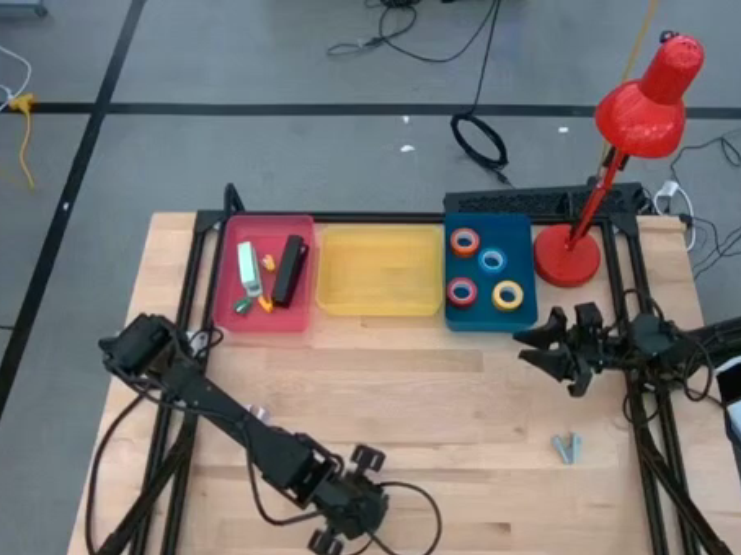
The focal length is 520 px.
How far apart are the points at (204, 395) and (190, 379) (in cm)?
2.8
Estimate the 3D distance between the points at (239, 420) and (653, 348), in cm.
60.2
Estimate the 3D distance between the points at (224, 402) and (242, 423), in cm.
3.7
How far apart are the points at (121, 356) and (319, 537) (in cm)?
40.0
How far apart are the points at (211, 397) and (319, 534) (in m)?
0.304
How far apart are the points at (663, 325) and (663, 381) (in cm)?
15.6
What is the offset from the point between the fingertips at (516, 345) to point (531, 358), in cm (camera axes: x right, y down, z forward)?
1.9, 1.9, -2.3
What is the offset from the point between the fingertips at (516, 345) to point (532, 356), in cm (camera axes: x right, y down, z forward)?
2.1, 1.6, -2.6
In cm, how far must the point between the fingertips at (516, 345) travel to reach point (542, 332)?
5.5
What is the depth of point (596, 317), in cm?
81.9
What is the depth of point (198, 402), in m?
0.648
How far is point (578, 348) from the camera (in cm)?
84.9
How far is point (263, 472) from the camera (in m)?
0.679
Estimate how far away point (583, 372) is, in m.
0.787
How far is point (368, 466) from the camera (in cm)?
83.7
